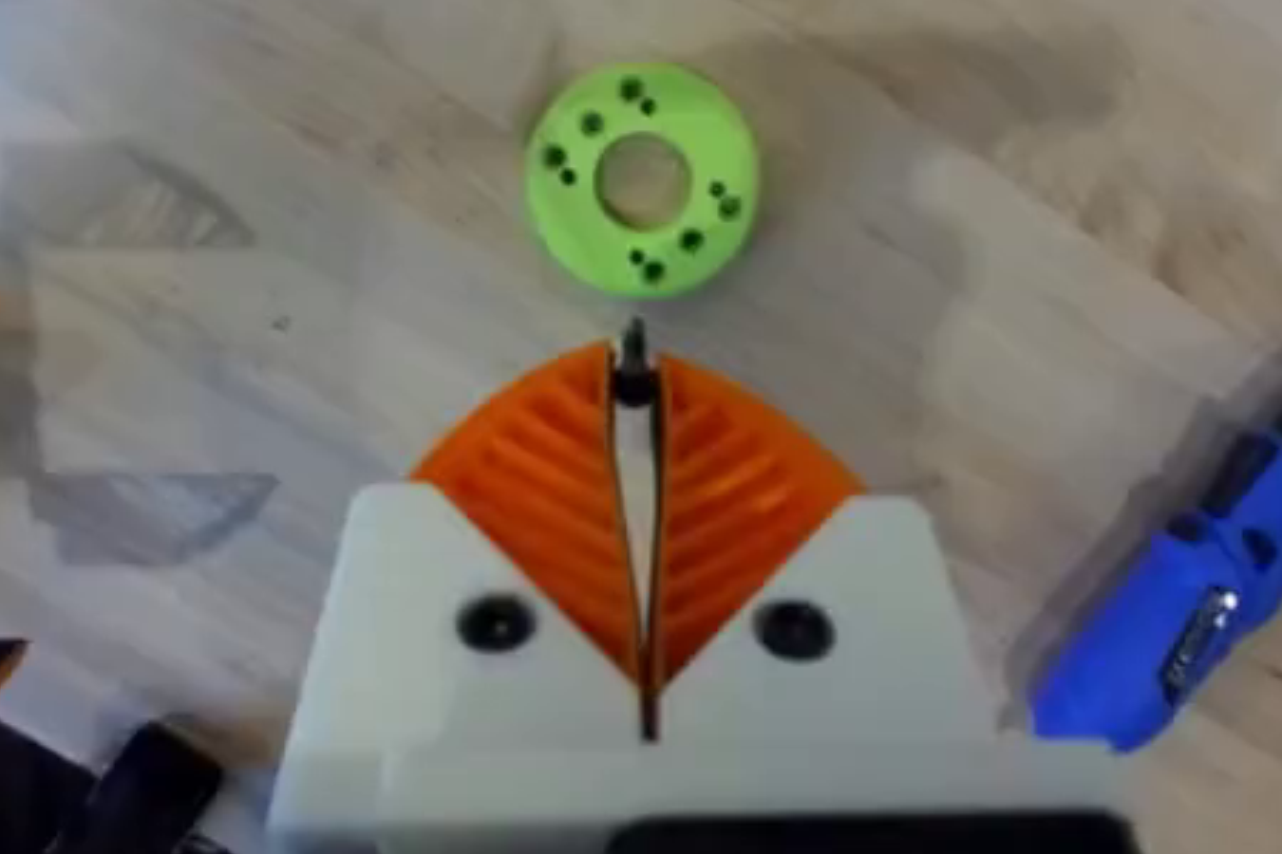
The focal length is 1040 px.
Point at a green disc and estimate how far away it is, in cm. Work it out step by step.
Position in the image: (639, 177)
Endpoints: (642, 64), (642, 297)
Size in the image = 297 - 64 = 233 px
Actual size ~ 8.8 cm
Distance from the camera = focal length * actual size / size in the image = 1040 * 8.8 / 233 = 39.3 cm
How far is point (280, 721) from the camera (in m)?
0.482
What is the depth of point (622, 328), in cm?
42.9
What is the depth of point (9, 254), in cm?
43.4
